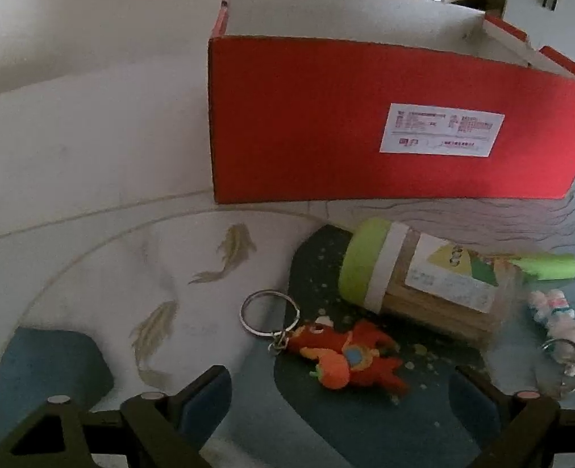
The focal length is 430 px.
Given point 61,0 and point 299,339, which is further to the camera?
point 61,0

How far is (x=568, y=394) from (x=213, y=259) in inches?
7.77

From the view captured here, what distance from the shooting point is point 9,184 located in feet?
0.918

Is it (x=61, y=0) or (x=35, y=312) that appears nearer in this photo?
(x=35, y=312)

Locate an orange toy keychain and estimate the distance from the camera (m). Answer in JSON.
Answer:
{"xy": [345, 355], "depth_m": 0.168}

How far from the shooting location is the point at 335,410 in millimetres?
160

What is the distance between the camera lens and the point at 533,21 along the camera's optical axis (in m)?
1.785

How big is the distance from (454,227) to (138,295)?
0.194 meters

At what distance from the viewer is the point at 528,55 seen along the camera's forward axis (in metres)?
0.309

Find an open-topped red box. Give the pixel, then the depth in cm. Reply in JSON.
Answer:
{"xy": [345, 141], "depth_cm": 23.9}

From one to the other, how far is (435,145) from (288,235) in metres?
0.105

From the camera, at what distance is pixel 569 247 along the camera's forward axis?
0.814 ft

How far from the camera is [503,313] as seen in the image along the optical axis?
0.161m

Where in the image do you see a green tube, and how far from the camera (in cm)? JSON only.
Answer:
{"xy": [550, 266], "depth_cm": 21.2}

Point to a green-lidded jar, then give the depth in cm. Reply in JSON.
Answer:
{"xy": [425, 283], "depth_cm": 16.8}

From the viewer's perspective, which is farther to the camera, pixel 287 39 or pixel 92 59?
pixel 92 59

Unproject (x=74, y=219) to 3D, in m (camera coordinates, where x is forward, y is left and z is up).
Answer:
(0.249, 0.138, 0.012)

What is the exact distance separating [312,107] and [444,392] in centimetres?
15.7

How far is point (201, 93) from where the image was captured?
396mm

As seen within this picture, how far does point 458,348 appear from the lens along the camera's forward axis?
18.5 centimetres

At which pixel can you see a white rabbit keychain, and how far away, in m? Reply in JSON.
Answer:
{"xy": [555, 315], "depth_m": 0.184}

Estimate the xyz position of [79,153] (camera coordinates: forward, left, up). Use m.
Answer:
(0.311, 0.169, 0.067)

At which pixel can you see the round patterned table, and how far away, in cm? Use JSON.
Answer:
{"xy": [33, 232], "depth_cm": 23.9}
